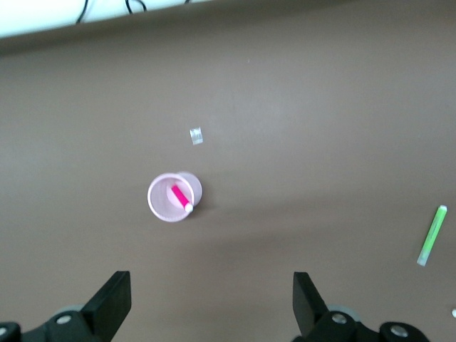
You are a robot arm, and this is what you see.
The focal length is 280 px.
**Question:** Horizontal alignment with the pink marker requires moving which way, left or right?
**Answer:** left

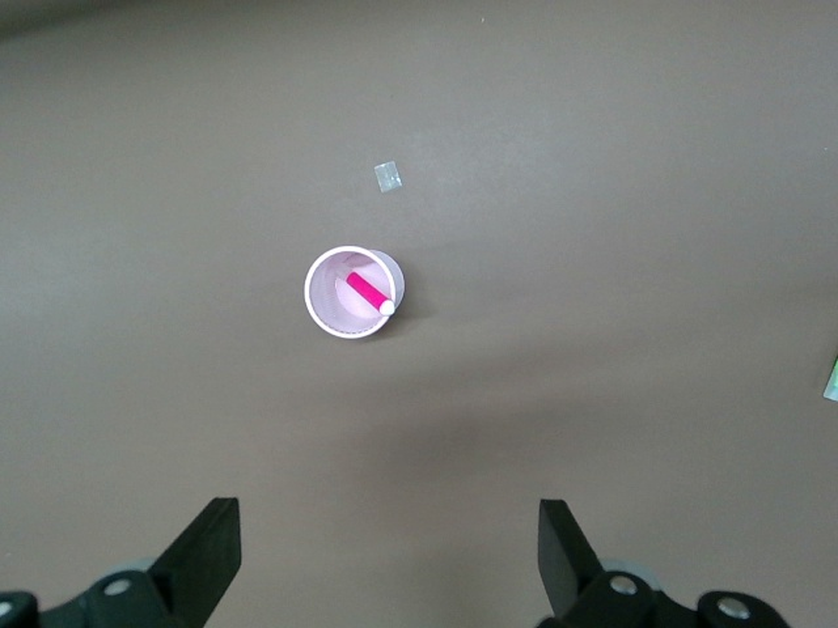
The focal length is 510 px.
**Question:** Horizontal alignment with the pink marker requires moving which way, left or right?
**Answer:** left

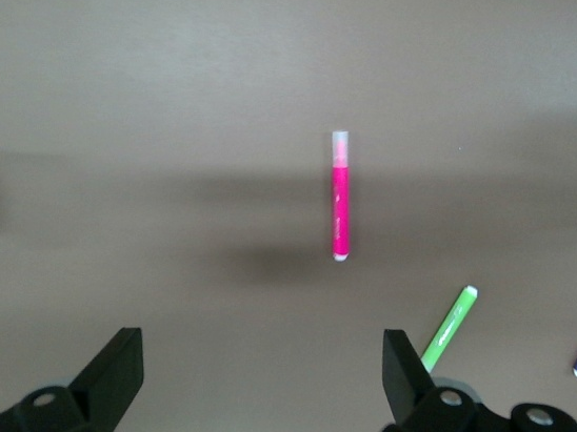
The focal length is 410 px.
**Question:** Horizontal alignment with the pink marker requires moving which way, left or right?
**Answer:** right

